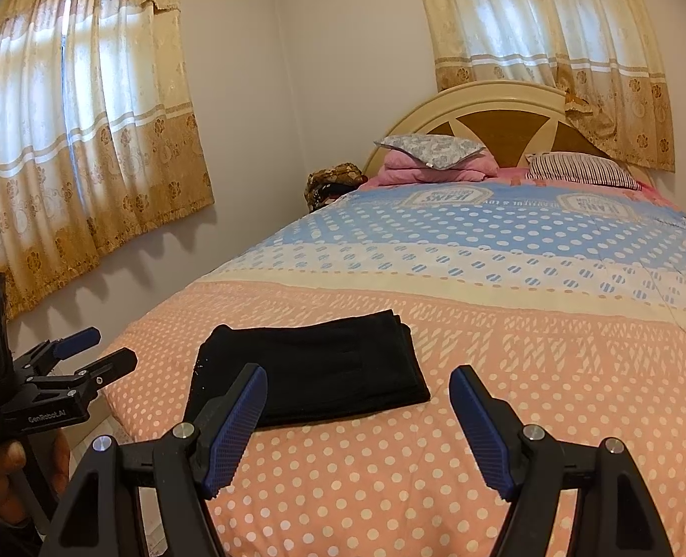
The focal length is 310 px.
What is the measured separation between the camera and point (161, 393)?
0.400m

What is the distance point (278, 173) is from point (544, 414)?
2.068 metres

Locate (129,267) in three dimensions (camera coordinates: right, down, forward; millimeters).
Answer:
(-1032, -60, 1222)

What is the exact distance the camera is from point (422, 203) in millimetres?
1067

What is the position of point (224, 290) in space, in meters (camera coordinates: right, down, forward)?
(-0.284, 0.028, 0.696)

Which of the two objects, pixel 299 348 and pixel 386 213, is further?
pixel 386 213

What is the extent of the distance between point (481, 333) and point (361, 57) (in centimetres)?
203.6

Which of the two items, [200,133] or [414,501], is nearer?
[414,501]

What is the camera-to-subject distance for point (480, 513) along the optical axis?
6.87 inches

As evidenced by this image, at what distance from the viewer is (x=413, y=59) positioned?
1.550 metres

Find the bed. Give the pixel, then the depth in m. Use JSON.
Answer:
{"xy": [553, 392], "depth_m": 0.257}

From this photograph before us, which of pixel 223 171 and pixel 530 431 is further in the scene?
pixel 223 171

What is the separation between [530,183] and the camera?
1.116m

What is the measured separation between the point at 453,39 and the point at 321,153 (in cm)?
125.6

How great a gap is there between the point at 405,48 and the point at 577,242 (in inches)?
66.51

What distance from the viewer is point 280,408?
311mm

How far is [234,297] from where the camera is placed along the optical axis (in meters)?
0.652

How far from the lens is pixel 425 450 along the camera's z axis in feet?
0.844
